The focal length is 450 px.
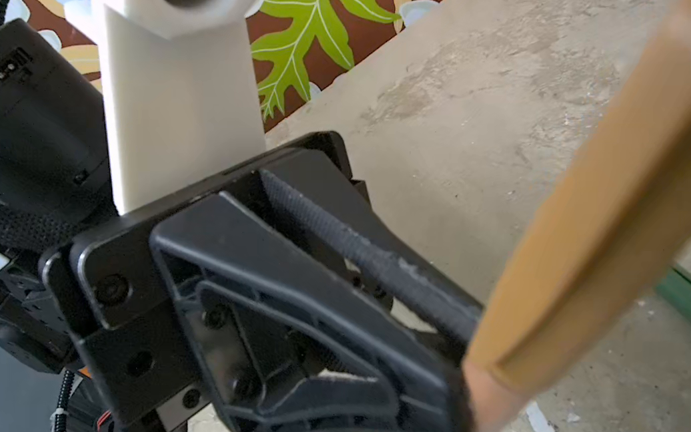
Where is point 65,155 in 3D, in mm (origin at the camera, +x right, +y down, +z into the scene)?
(-104, -21, 167)

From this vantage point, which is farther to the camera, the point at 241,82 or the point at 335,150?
the point at 335,150

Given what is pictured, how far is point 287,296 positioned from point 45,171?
0.126 meters

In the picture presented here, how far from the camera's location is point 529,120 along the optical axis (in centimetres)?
37.1

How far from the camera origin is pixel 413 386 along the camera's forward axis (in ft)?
0.266

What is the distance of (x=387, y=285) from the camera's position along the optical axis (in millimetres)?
99

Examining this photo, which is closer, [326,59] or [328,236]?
[328,236]

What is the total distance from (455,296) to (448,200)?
0.279 metres

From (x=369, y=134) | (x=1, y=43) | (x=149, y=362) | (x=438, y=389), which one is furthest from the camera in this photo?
(x=369, y=134)

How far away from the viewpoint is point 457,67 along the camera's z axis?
0.476 metres

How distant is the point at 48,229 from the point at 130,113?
89 mm

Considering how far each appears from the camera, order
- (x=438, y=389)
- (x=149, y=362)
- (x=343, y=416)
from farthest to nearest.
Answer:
(x=149, y=362)
(x=343, y=416)
(x=438, y=389)

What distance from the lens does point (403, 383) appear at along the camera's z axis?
0.274ft

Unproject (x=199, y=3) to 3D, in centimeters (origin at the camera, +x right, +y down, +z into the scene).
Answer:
(-3.5, -4.8, 10.7)

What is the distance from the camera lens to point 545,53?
416mm

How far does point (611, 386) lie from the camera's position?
0.742ft

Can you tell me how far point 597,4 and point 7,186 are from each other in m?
0.478

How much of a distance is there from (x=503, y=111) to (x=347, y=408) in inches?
13.83

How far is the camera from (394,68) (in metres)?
0.542

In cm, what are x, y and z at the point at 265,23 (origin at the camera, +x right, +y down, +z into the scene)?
(-10.5, -23.7, 58.9)

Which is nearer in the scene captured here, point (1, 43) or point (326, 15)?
point (1, 43)

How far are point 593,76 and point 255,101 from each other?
1.082 feet

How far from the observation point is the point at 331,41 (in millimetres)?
627
